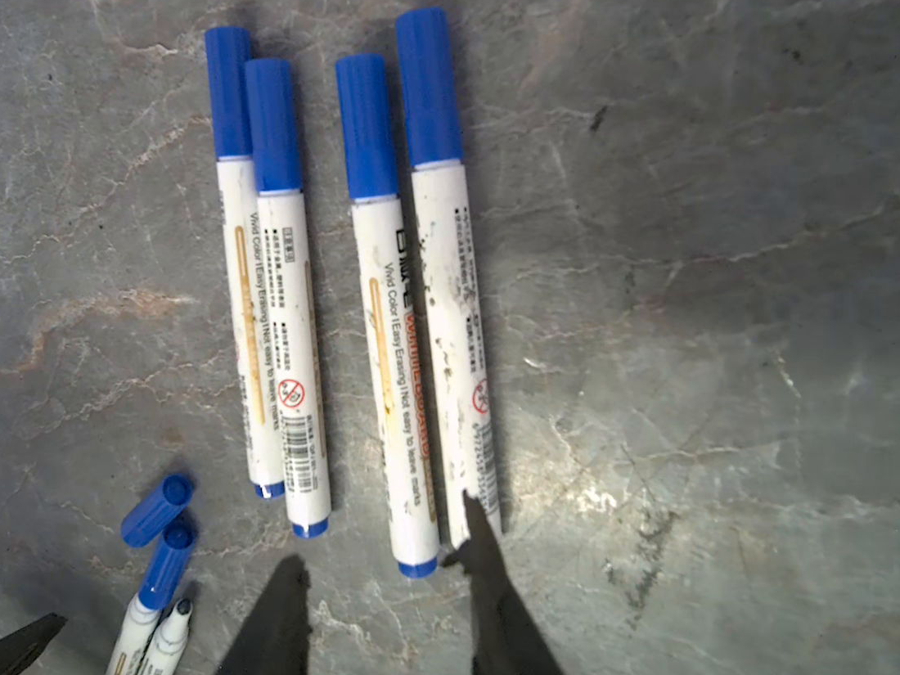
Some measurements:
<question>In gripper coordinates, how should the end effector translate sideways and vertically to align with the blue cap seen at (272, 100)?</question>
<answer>left by 30 mm / up by 58 mm</answer>
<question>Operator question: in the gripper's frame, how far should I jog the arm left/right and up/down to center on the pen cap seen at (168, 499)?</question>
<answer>left by 80 mm / down by 76 mm</answer>
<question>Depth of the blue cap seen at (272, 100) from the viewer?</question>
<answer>153 mm</answer>
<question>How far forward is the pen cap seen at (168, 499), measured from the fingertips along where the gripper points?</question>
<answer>87 mm</answer>
